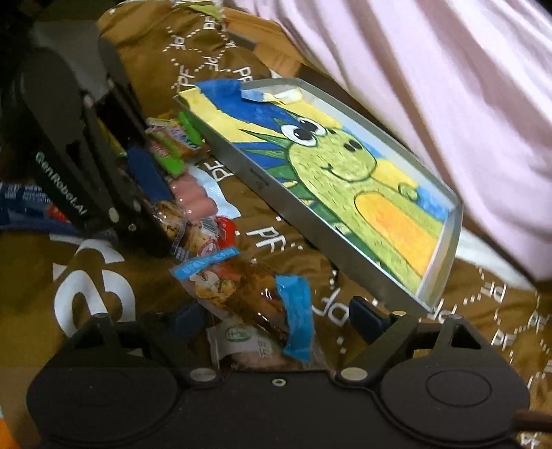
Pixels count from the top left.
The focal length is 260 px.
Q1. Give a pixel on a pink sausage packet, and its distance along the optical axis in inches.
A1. 193,200, 8.1 inches

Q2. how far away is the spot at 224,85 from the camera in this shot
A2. 11.8 inches

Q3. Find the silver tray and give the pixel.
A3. 276,193

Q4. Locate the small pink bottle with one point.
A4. can't see any small pink bottle

